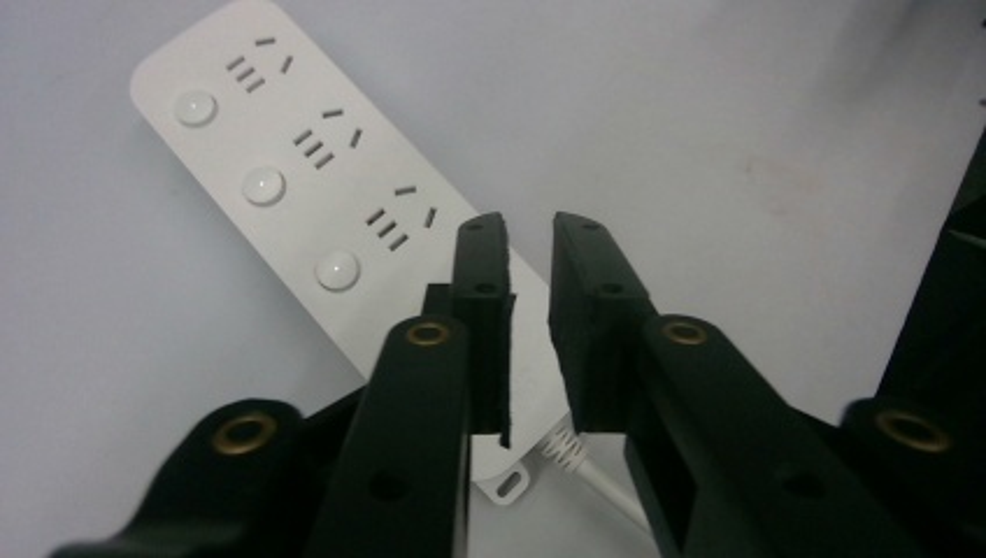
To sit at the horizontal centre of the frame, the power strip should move right.
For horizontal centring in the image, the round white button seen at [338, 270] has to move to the right.
